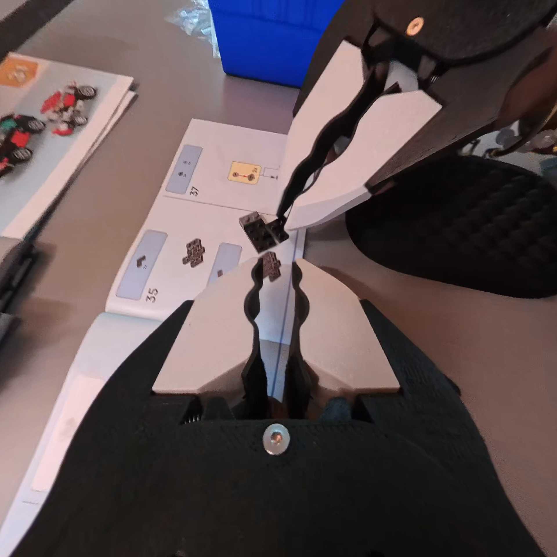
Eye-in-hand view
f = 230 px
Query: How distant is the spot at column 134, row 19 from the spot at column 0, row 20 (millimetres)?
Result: 145
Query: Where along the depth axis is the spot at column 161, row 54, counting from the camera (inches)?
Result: 10.4
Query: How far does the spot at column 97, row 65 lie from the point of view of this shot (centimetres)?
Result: 25.0
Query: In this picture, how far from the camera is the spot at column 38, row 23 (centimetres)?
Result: 27.0
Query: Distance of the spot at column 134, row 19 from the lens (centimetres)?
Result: 28.7
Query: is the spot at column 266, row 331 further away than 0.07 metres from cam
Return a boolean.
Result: True
